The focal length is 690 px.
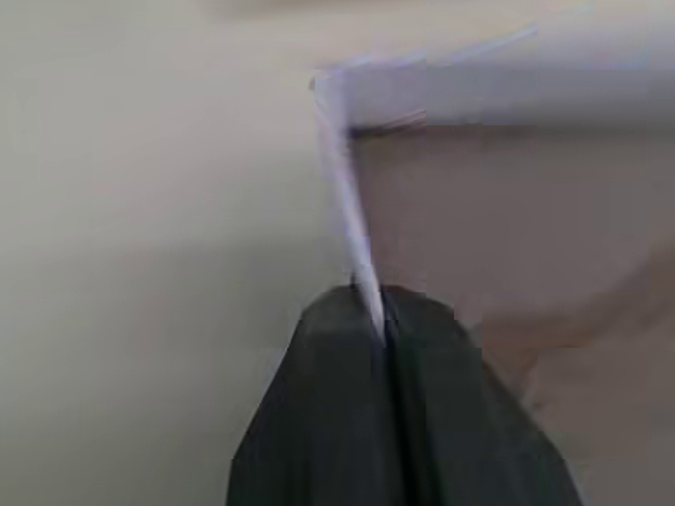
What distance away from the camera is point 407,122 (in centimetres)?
11.9

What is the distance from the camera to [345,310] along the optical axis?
0.266ft

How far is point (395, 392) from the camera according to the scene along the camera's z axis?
7.1cm

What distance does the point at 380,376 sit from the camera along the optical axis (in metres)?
0.071

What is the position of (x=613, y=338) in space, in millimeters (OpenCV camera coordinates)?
(42, 13, 105)

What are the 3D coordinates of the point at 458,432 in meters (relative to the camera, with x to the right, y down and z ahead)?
(0.011, 0.017, 0.064)

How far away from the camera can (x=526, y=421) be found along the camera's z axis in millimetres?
69

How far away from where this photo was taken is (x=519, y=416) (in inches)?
2.71

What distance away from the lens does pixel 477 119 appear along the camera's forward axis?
121 mm

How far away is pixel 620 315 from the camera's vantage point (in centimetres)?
10.7

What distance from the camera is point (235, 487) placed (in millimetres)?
64
